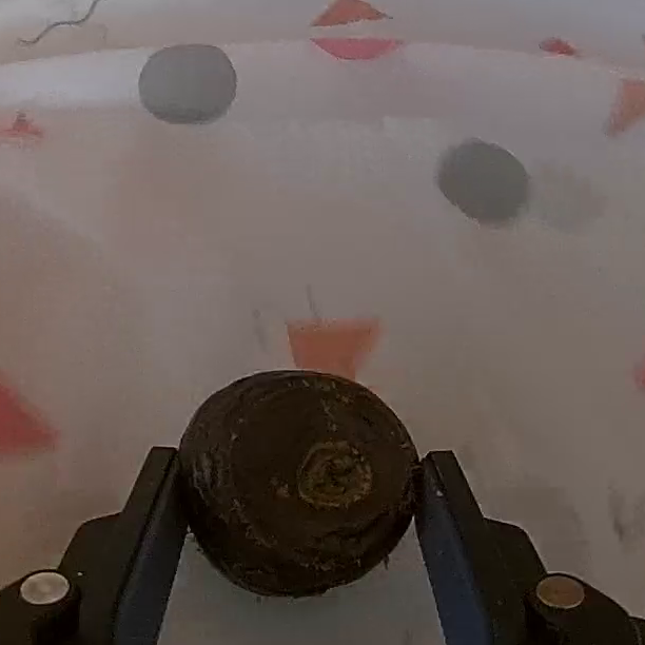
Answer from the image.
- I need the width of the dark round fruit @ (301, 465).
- 3.8cm
